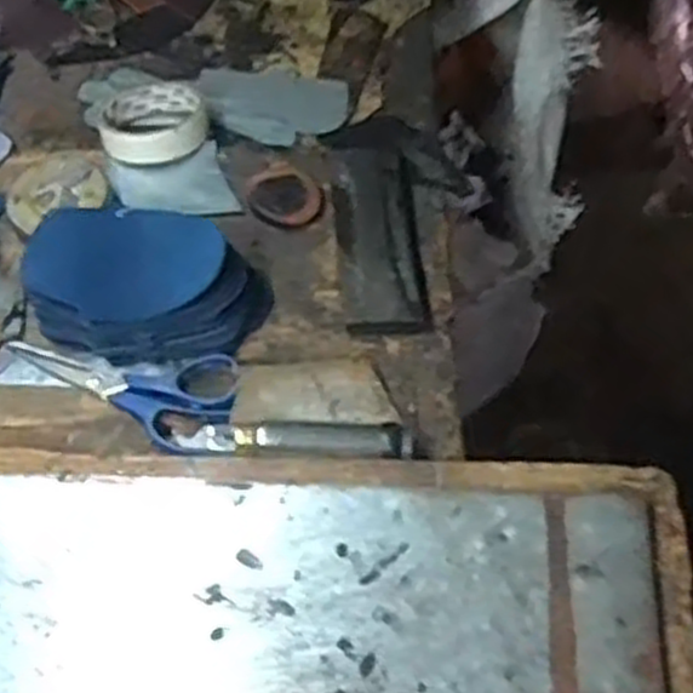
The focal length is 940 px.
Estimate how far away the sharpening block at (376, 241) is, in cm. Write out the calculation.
Endpoints: (370, 149), (389, 335)
True size ≈ 13.2 cm
Size in pixels = √((389 - 370)² + (335 - 149)²) = 187 px
Depth = focal length · true size / size in pixels = 940 · 13.2 / 187 = 66.4 cm
